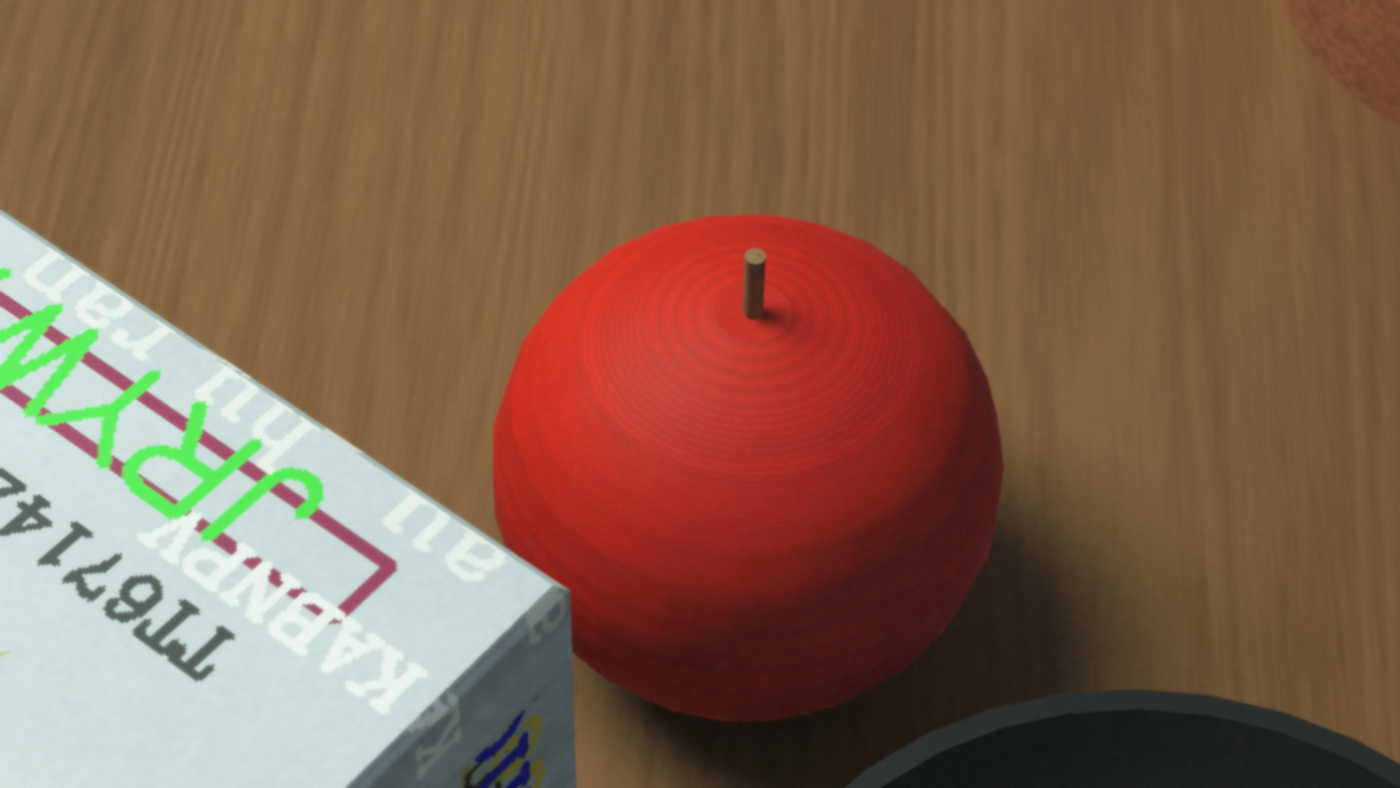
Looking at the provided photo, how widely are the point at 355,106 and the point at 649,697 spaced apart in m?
0.13

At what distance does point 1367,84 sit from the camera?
476 millimetres

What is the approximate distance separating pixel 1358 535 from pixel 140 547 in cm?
25.8

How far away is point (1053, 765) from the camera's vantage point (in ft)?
1.23

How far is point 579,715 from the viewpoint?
40.3cm

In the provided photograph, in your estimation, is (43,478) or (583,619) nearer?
(43,478)

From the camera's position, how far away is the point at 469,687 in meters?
0.20

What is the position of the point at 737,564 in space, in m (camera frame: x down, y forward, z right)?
(0.020, 0.361, 0.004)

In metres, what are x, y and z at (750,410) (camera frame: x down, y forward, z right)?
(0.002, 0.361, 0.006)

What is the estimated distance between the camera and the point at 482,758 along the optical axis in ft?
0.67

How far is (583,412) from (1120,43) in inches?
6.13

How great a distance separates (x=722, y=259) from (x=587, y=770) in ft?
0.24

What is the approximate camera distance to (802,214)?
18.18 inches

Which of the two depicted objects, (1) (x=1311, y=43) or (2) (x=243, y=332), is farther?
(1) (x=1311, y=43)

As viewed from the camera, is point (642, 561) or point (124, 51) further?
point (124, 51)

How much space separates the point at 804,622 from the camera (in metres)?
0.37

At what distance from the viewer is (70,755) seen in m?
0.19

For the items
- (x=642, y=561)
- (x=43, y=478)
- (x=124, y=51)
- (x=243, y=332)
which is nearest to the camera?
(x=43, y=478)

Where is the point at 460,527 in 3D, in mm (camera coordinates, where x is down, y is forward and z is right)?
(9, 203, -16)

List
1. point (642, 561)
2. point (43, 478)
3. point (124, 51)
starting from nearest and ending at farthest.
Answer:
point (43, 478)
point (642, 561)
point (124, 51)

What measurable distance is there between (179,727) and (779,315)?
0.18m

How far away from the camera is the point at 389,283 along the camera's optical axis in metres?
0.45
